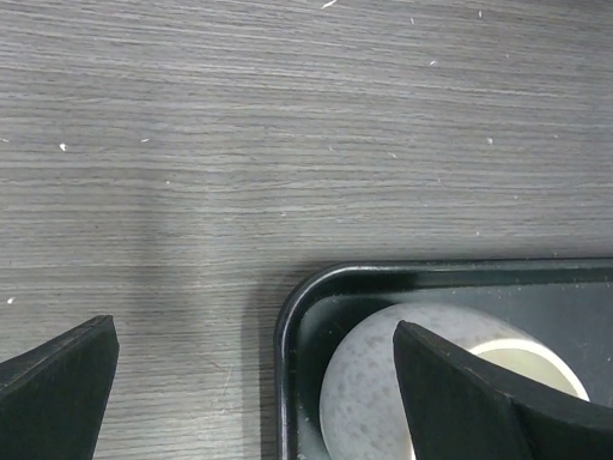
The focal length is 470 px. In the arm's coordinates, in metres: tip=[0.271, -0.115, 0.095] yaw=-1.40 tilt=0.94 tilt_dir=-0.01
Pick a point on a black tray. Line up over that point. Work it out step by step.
Black tray: pixel (581, 306)
Spot straight below the gripper: (216, 315)
Offset right in the image ~ 0.216 m
Offset up in the image ~ 0.005 m
Image right, in the arm's axes = (cos(yaw), sin(yaw)) = (cos(-1.40), sin(-1.40)) = (0.170, -0.985)
Image up, in the arm's axes = (-sin(yaw), cos(yaw)) = (0.985, 0.170)
Move = offset right * image right + offset up * image up = 0.216 * (0.170, -0.985) + 0.005 * (0.985, 0.170) = (0.042, -0.212) m
Target = tip + move = (0.271, -0.115) + (0.042, -0.212) = (0.313, -0.327) m
Length of the move = sqrt(0.042**2 + (-0.212)**2) = 0.216 m
Lined up to begin with (within 0.02 m)? 0.216 >= 0.02, so no
